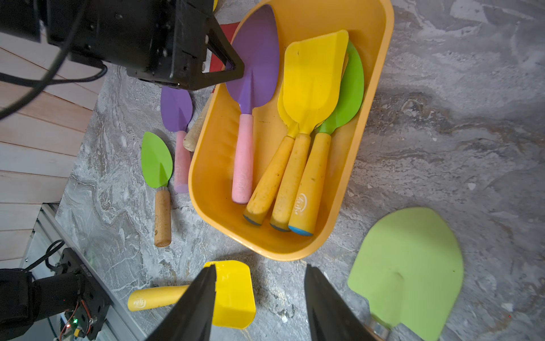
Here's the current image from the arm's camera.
How far are the pincers' tips from the purple shovel at (252,89), in cm? Format: JSON Answer: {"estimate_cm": 20.1}
How far should the hand move laterally to line up with the pink handle at (243,172), in cm? Format: JSON Positive means right. Answer: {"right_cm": -2.5}
Would a 10 centimeters advance of the TCP along its approach vector fall short of the pink handle at (243,172)? Format: JSON Answer: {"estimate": true}
